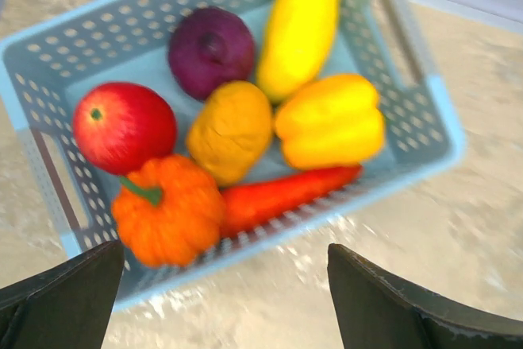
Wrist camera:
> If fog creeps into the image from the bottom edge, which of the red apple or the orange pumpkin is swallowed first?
the orange pumpkin
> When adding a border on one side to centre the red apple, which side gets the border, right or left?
left
